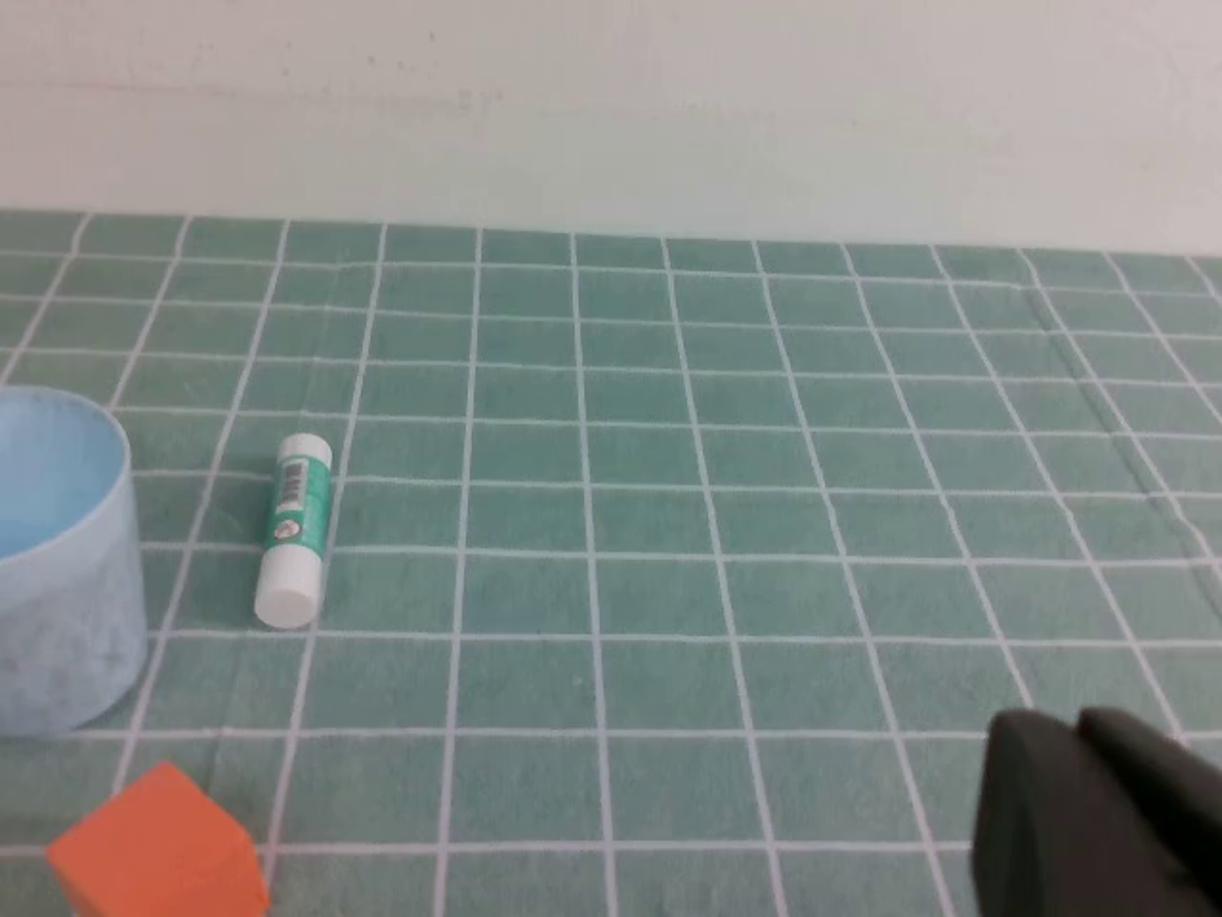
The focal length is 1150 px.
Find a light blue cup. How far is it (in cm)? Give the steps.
Location: (73, 631)
Edges: (73, 396), (73, 726)
Apparent size = 726 - 396 = 330 px
Real size ~ 10.0 cm
Distance = focal length * real size / apparent size = 1150 * 10.0 / 330 = 34.8 cm
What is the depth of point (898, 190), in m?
0.611
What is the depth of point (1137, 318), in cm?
59.1
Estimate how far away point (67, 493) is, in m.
0.356
